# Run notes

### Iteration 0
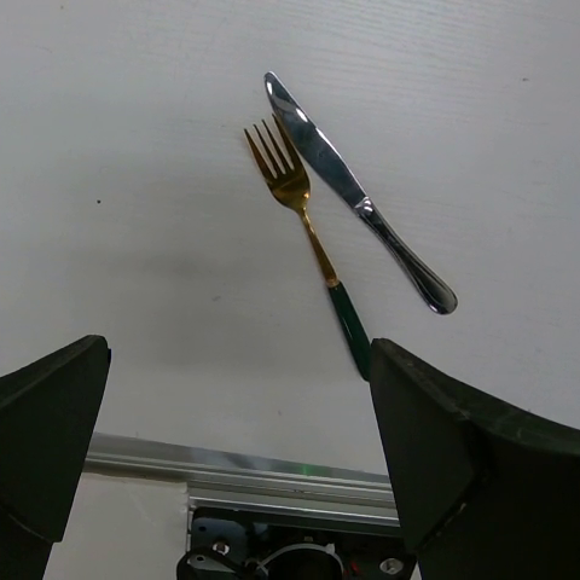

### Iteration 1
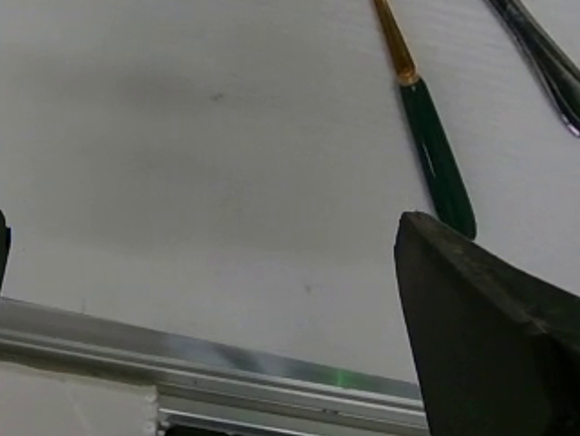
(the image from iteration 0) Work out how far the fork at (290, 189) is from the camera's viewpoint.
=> 28.3 centimetres
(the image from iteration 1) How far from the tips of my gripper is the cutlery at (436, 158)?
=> 16.8 centimetres
